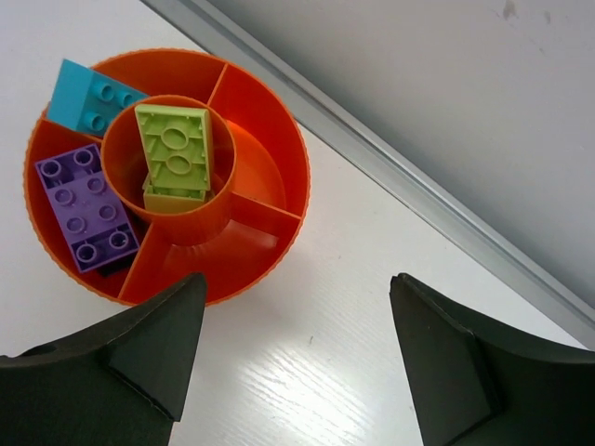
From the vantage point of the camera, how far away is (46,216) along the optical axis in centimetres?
18.6

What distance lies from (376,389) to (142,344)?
24.8cm

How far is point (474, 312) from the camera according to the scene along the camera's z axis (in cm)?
9.9

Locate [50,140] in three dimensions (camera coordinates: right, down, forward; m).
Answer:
(-0.137, -0.047, 0.196)

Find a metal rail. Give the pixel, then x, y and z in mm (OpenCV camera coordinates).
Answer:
[418,177], at (112, -49, 357)

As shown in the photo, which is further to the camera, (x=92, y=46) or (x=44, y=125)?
(x=92, y=46)

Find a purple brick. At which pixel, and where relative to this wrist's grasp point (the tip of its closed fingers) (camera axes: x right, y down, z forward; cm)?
(84,206), offset (-11.1, -3.2, 3.8)

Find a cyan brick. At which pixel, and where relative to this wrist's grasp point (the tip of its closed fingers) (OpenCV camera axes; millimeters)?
(93,98), offset (-101, -85, 29)

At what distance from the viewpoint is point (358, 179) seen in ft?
1.06

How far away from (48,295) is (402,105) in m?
0.32

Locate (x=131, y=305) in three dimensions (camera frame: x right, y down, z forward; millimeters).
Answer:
(-89, 40, 188)

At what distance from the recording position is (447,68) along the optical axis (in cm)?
27.0

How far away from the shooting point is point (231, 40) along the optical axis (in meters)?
0.34

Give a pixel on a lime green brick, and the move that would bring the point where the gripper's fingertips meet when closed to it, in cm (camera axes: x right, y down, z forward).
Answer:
(174, 153), offset (-5.9, -5.7, 2.4)

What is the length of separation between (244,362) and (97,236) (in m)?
0.14

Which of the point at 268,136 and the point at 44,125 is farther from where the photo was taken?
the point at 268,136

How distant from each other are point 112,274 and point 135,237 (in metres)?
0.03

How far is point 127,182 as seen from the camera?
19.2 cm

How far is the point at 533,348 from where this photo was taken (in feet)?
0.23

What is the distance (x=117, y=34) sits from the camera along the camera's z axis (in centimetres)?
30.1

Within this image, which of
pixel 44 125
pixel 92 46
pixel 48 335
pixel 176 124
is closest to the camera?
pixel 176 124
